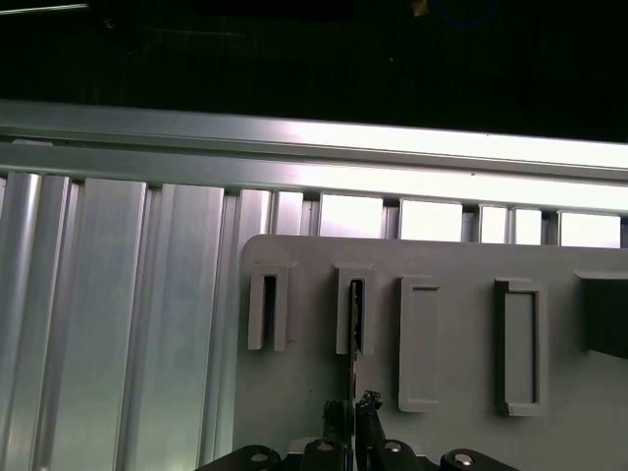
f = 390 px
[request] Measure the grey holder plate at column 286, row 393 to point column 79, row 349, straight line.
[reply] Around 101 millimeters, point to point.
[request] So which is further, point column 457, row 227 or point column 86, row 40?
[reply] Point column 86, row 40.
